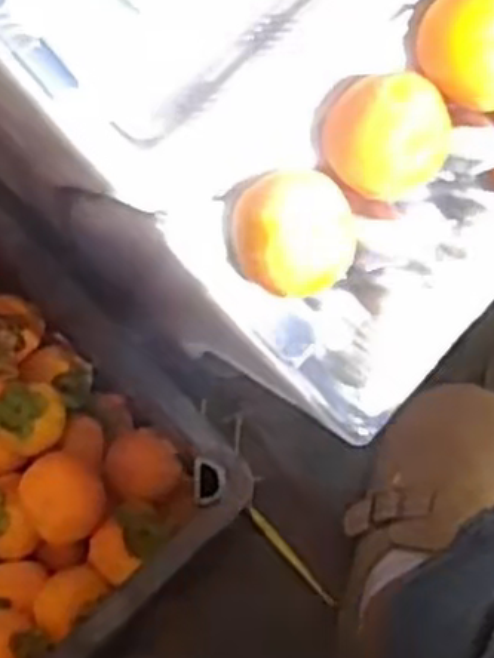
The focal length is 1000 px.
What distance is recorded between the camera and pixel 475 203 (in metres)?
0.489

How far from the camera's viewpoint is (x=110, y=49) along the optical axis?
0.413 m

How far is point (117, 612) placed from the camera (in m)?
0.544

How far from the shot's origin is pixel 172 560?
0.549 meters

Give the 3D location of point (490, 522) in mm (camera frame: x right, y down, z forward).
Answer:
(159, 125, 686)

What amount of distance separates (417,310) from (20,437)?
1.165 ft

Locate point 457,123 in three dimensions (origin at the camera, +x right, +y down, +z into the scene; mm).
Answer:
(93, -92, 444)

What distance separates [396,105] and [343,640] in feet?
1.671

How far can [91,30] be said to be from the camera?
0.404 metres

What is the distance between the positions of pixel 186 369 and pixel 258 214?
47.3 centimetres

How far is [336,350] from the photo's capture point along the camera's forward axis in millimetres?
479

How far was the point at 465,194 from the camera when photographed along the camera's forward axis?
49.0 centimetres

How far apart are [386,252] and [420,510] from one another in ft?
1.136

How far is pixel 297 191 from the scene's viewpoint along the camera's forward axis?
413mm

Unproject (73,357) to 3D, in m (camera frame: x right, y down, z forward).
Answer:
(-0.137, 0.021, 0.790)

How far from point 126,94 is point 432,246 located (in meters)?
0.169

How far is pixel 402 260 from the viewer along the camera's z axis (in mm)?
494
